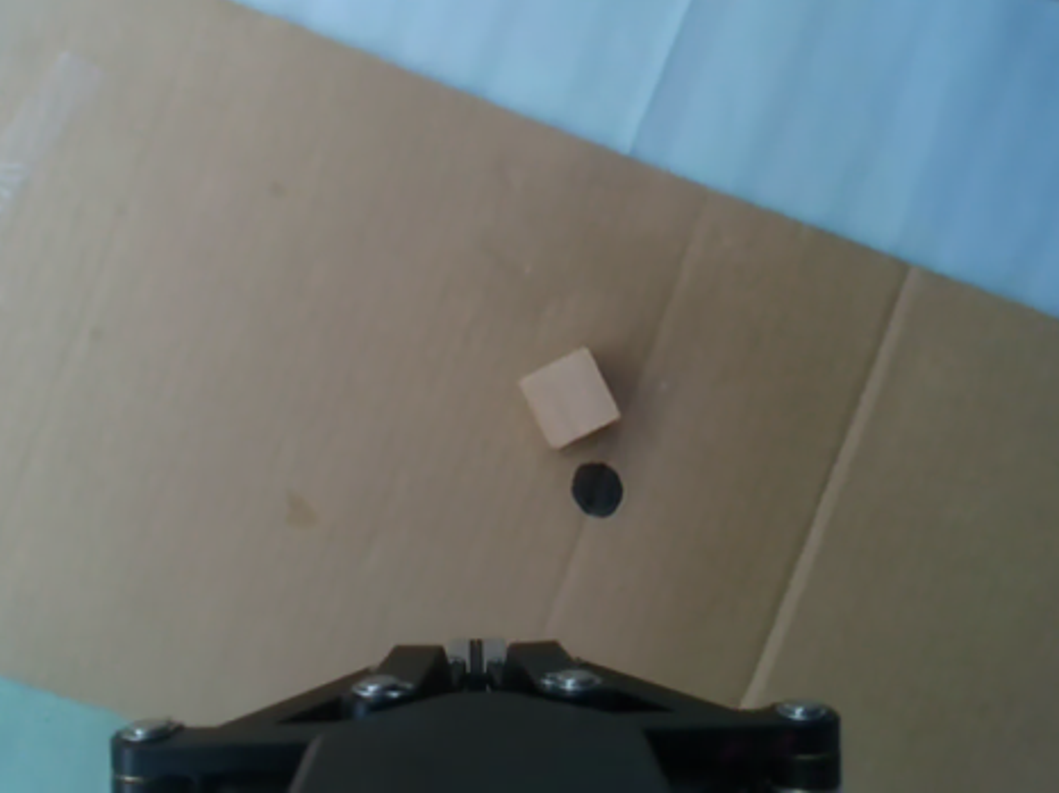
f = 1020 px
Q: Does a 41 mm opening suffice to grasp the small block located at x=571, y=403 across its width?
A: yes
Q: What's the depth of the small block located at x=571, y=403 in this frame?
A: 385 mm
